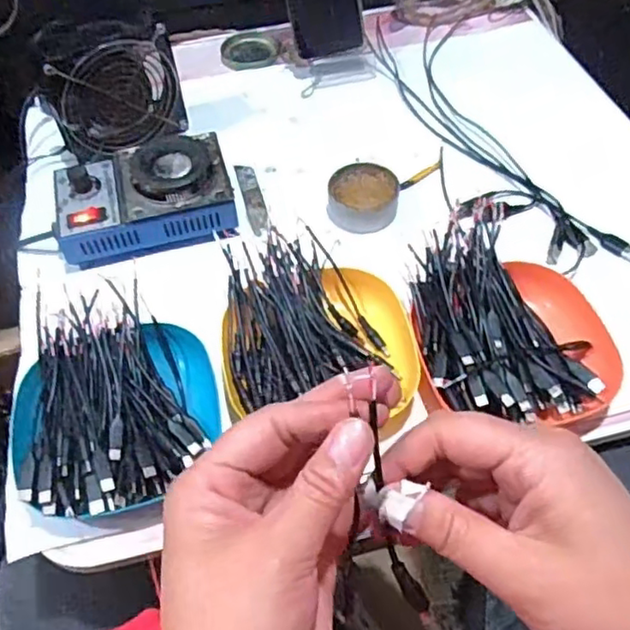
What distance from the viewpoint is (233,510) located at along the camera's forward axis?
23.2 centimetres

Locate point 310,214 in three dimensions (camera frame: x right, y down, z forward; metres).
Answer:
(-0.004, -0.092, 0.583)

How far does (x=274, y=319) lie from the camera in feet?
1.563

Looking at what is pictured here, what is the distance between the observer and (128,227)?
53.3 centimetres

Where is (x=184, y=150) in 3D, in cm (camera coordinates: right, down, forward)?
(-11.3, -14.3, 55.2)

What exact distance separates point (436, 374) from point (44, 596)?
35.6cm

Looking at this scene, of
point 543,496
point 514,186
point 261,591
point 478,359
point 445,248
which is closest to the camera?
point 261,591

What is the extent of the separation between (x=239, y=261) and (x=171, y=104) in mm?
226

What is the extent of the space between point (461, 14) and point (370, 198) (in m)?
0.335

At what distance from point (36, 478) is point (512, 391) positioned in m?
0.316

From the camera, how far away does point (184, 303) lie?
0.479 metres

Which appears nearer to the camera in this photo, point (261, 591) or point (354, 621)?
point (261, 591)

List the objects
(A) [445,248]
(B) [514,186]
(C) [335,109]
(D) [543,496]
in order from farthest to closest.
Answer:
(C) [335,109], (B) [514,186], (A) [445,248], (D) [543,496]

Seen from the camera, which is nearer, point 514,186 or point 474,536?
point 474,536

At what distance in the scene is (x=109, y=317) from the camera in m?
0.472

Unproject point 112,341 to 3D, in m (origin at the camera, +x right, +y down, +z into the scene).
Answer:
(-0.148, 0.019, 0.464)

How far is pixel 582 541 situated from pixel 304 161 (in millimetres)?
477

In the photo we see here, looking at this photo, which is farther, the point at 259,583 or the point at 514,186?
the point at 514,186

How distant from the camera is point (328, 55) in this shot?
0.691 meters

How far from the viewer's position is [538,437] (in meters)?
0.241

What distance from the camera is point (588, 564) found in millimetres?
219

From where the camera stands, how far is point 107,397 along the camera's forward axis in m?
0.441

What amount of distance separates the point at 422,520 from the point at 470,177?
42.3cm
